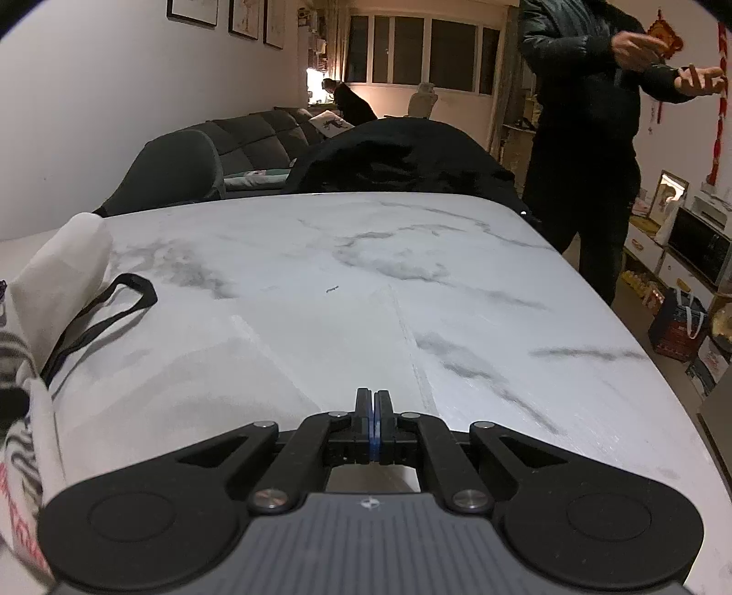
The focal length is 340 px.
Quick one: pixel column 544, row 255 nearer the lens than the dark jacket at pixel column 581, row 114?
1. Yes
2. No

1

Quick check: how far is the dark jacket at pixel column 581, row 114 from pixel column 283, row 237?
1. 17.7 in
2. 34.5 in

2

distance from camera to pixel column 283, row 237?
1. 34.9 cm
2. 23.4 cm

1

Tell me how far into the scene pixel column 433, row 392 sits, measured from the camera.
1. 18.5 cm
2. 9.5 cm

1

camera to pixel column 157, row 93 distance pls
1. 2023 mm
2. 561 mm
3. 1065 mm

3

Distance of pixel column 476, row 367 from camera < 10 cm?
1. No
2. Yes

1

